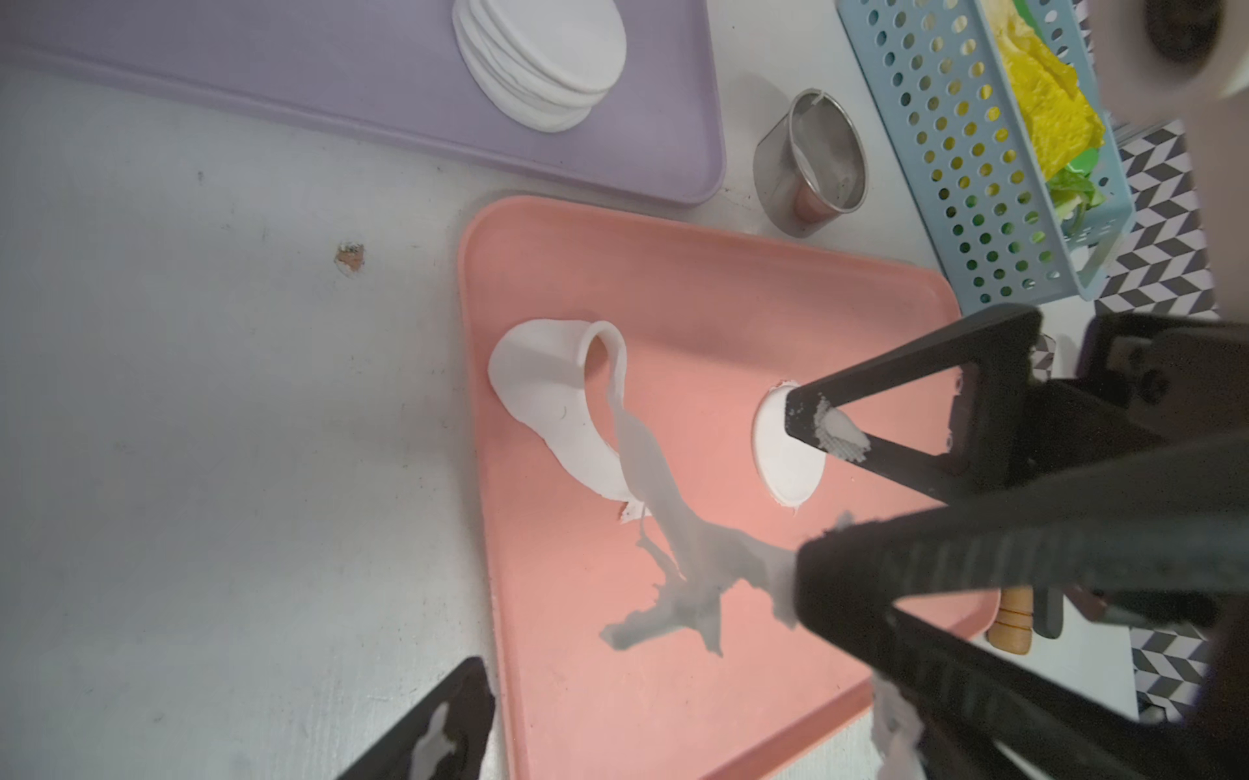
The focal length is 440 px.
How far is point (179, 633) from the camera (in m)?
0.140
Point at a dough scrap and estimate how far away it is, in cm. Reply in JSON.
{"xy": [541, 398], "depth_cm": 20.3}
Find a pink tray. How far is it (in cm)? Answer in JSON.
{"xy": [674, 303], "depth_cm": 25.1}
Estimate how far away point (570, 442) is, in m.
0.207
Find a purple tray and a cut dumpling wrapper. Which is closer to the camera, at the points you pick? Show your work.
Purple tray: pixel (271, 89), depth ≈ 16.8 cm
Cut dumpling wrapper: pixel (785, 472), depth ≈ 27.2 cm
Comparison: 16.8 < 27.2
Closer to the camera: purple tray
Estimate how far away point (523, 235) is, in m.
0.208
